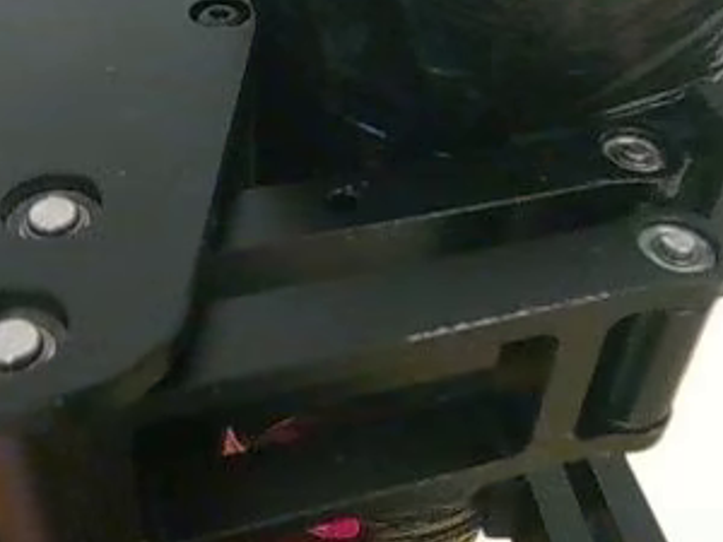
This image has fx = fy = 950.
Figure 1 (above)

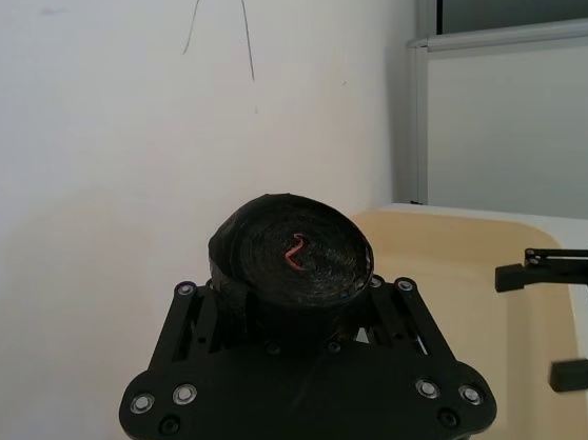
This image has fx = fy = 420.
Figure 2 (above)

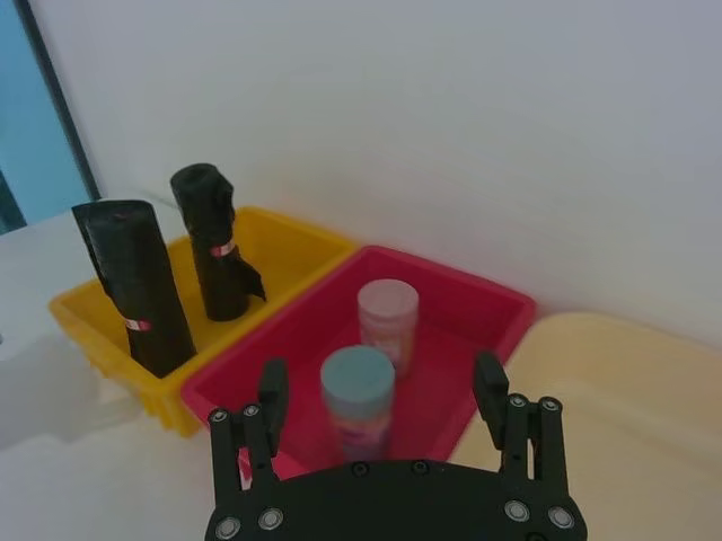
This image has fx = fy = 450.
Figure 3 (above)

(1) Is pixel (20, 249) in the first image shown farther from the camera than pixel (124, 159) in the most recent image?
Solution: no
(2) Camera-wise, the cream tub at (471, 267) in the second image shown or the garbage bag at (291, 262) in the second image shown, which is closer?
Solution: the garbage bag
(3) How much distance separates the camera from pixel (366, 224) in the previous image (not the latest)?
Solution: 575 mm
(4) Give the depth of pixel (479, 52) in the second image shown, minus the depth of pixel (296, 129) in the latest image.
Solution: 378 mm
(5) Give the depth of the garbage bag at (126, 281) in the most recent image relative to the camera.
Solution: 333 mm
